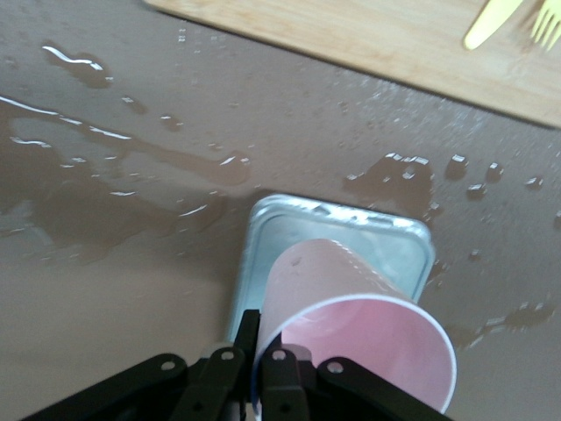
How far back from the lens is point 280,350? Around 4.8in.
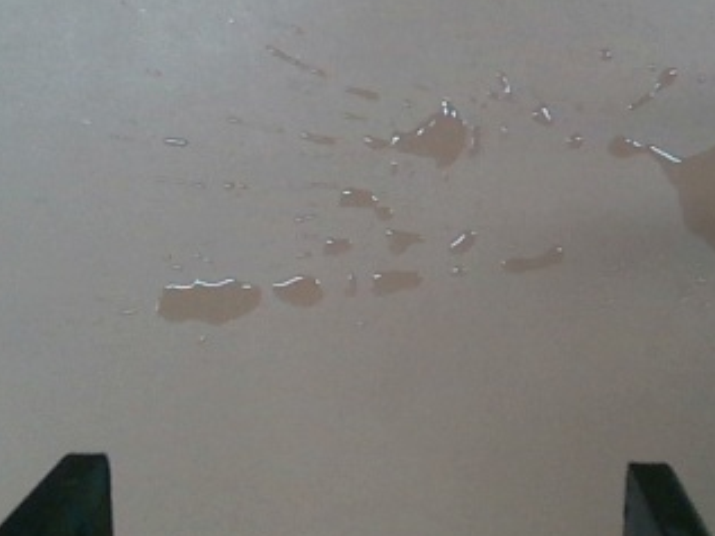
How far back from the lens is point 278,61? Around 23.3in.
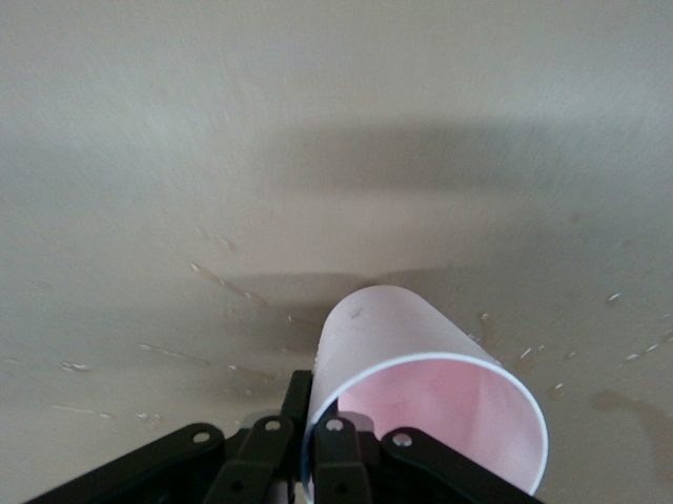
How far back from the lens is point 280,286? Around 8.6in.
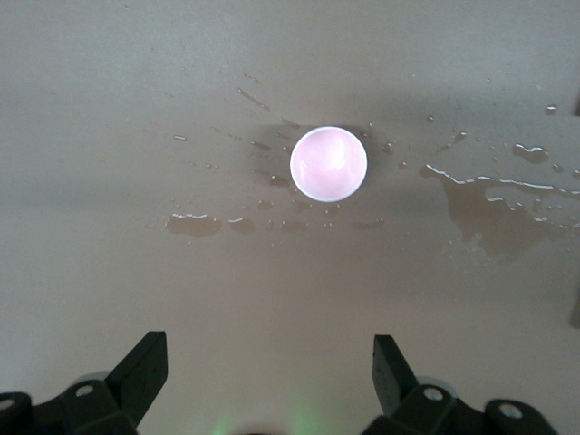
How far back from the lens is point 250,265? Around 19.5in.
